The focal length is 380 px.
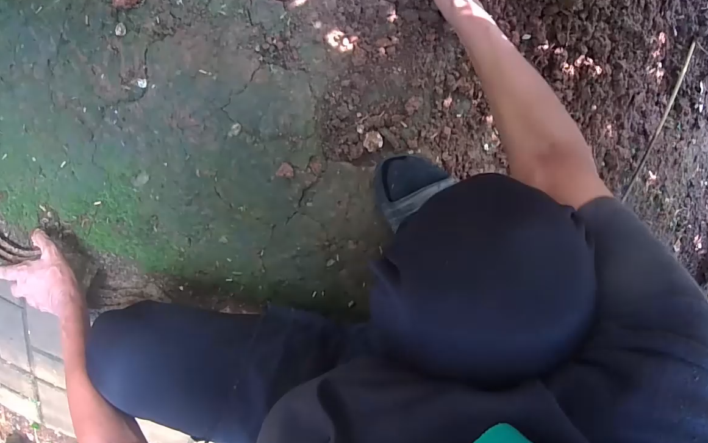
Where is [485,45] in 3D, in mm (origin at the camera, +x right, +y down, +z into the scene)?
(129, -178, 331)

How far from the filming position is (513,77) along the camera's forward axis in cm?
31.3

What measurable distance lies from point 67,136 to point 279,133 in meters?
0.284

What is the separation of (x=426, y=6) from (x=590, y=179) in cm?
34.1

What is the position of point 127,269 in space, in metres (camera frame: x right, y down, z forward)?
(-0.333, 0.070, 0.472)

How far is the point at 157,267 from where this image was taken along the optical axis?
0.478 meters

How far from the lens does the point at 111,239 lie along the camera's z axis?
1.460ft

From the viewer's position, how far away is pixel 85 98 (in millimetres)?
347

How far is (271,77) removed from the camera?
42.0 centimetres

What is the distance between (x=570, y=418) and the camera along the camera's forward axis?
0.121 meters

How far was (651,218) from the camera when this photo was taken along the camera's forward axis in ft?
2.587

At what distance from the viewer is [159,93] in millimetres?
371

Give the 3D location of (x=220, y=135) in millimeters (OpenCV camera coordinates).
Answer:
(-159, -101, 414)

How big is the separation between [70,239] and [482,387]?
0.546 meters

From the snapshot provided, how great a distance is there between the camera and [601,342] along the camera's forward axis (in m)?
0.140
